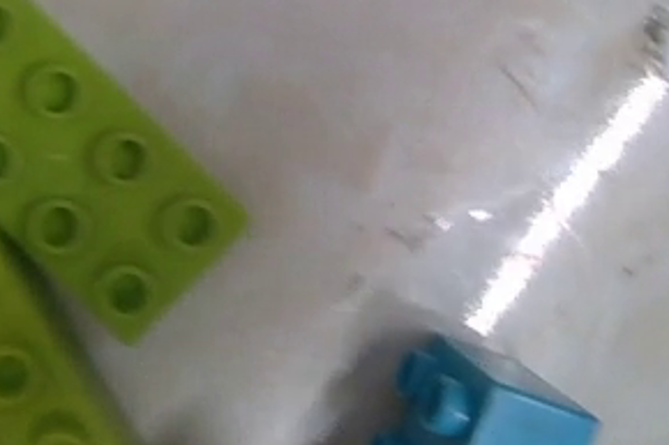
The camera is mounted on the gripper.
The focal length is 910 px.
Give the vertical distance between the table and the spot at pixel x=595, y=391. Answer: 0.0 cm
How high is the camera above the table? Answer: 16.8 cm
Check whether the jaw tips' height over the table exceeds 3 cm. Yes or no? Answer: yes
